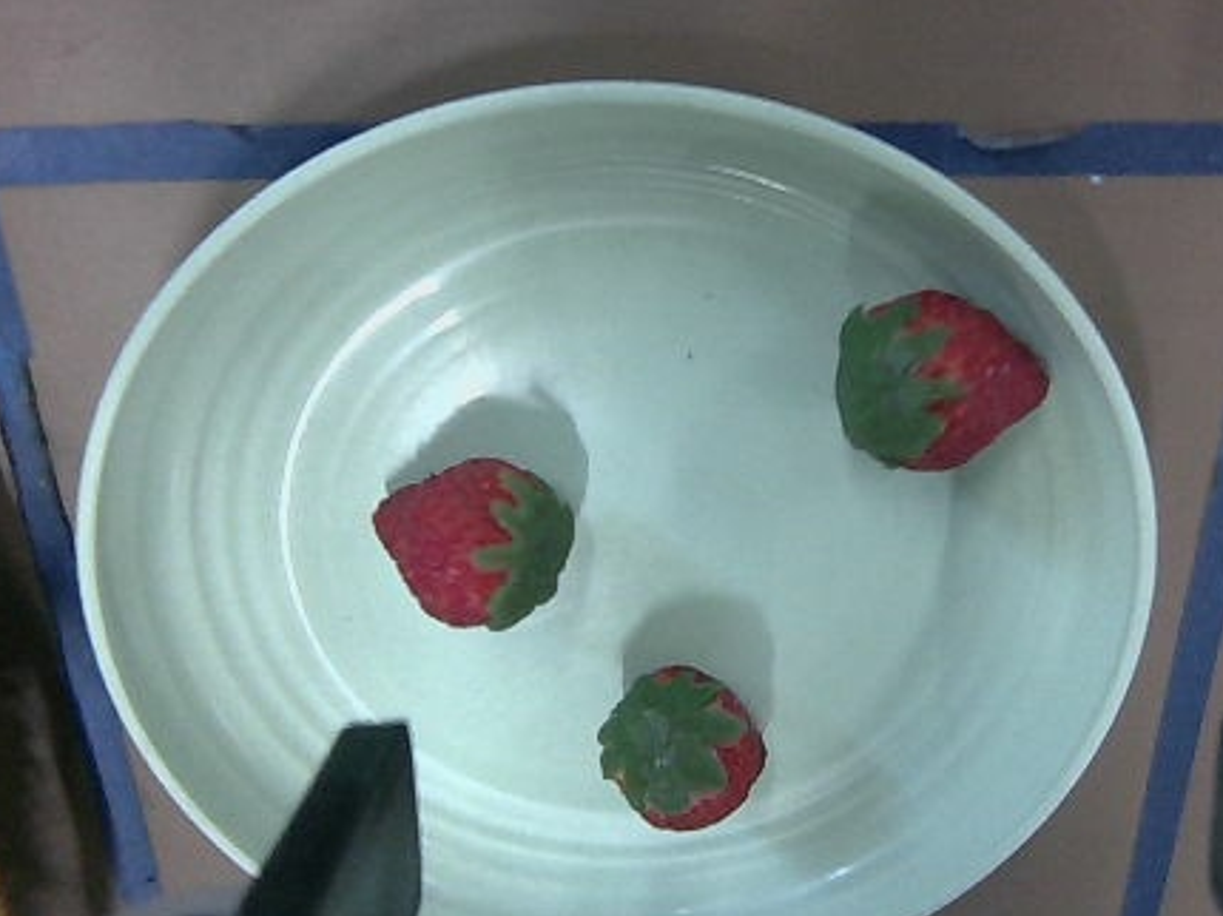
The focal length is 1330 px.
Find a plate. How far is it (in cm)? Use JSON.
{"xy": [590, 283], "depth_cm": 23.4}
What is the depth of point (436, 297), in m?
0.233
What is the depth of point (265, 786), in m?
0.267
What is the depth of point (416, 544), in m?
0.238
